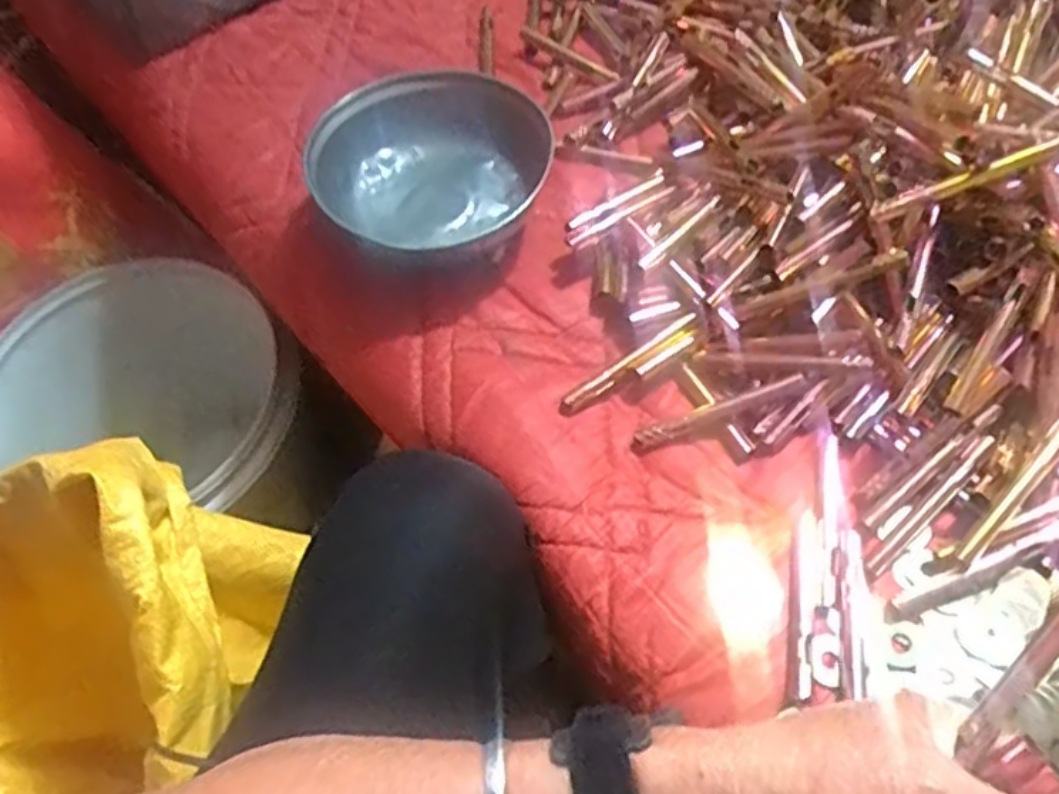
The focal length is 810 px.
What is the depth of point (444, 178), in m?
0.466
